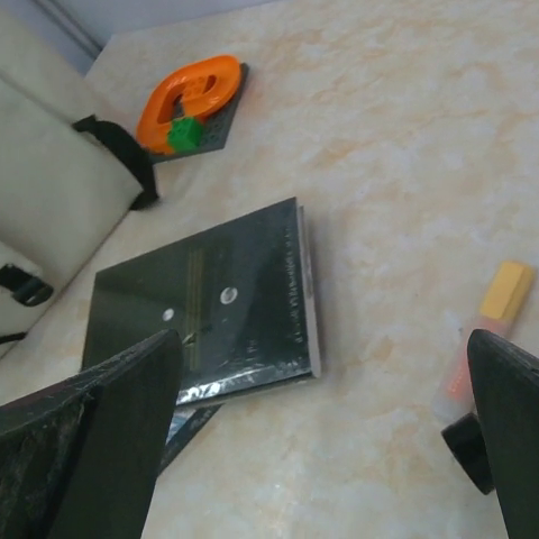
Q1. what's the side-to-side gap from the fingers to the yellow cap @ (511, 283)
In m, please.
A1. Right: 0.116 m

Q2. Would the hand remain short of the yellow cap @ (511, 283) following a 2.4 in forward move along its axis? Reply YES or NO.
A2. YES

